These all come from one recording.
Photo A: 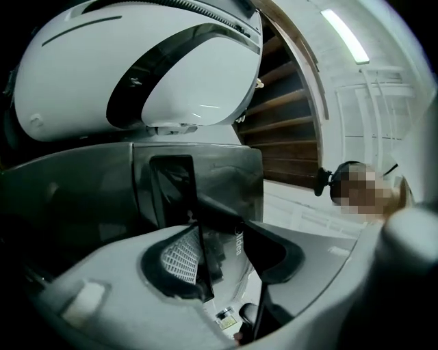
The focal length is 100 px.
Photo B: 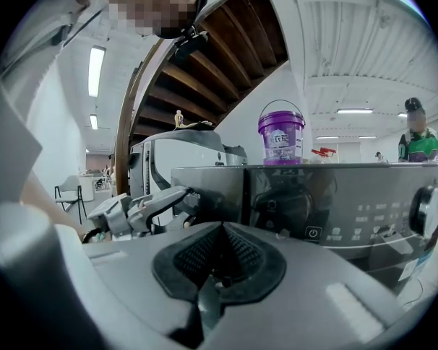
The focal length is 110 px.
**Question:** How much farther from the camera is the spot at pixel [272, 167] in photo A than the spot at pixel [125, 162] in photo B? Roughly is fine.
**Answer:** 62 cm

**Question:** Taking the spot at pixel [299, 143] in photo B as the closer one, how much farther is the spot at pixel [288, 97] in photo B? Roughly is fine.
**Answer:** 90 cm

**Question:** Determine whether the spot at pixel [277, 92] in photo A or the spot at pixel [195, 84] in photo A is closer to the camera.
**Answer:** the spot at pixel [195, 84] in photo A

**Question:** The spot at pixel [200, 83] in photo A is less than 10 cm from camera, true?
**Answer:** no

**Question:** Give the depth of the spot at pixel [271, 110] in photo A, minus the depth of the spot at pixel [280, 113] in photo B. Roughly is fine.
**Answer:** 85 cm

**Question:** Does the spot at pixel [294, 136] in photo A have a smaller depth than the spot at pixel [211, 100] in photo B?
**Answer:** yes

